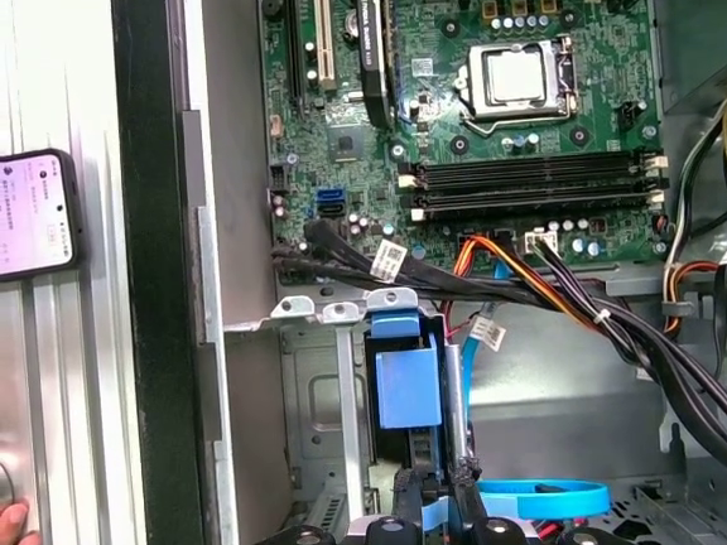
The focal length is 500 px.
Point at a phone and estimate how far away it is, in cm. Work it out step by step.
Pixel: (38, 181)
Endpoints: (39, 150), (39, 273)
Apparent span = 273 - 150 = 123 px
Actual span ≈ 8.0 cm
Distance from the camera = focal length * actual span / apparent span = 500 * 8.0 / 123 = 32.5 cm
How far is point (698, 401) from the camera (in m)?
0.211
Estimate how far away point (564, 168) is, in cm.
30.2
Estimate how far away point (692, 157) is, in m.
0.303
